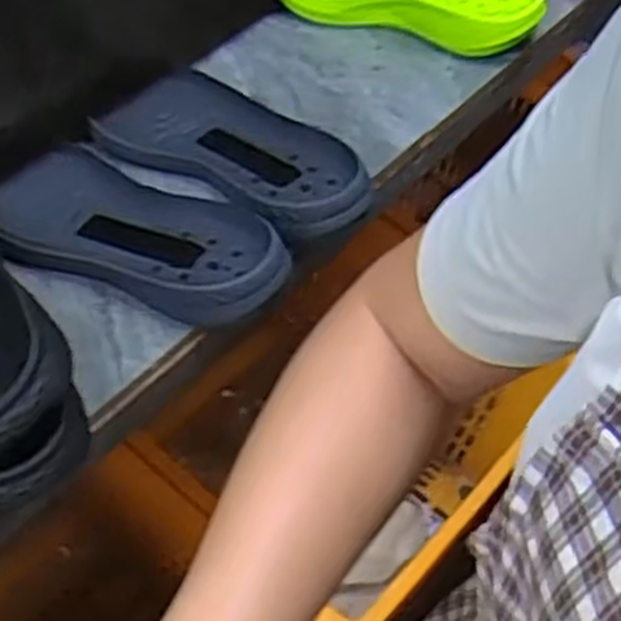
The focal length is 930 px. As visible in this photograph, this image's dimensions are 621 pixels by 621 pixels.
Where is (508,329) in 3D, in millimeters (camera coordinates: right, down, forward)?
(76, 7, 356)

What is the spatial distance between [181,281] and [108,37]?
0.627m

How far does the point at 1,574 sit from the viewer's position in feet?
4.472

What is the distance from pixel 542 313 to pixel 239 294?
29.3 centimetres

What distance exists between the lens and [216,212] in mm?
674

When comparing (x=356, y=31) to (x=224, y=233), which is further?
(x=356, y=31)

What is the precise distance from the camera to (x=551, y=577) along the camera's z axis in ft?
0.915

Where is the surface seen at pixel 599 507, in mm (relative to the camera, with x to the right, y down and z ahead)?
(81, 55, 261)

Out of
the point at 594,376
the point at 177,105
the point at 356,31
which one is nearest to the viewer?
the point at 594,376

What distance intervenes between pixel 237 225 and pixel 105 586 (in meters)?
0.854

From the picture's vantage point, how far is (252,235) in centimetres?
64.5

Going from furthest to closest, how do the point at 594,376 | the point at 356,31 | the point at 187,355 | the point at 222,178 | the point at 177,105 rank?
the point at 356,31 > the point at 177,105 > the point at 222,178 > the point at 187,355 > the point at 594,376

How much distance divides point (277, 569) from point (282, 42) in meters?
0.604

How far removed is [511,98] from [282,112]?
20.2cm

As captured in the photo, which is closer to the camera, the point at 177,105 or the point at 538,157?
the point at 538,157

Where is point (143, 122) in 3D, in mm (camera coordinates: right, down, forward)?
(-139, -156, 772)

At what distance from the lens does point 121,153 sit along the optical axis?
0.750 meters

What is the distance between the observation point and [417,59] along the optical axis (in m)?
0.822

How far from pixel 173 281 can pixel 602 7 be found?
19.99 inches

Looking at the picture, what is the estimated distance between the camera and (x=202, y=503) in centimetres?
103.5

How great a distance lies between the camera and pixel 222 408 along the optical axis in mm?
1462

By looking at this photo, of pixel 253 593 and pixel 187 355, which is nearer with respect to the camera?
pixel 253 593

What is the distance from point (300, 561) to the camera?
0.361 metres
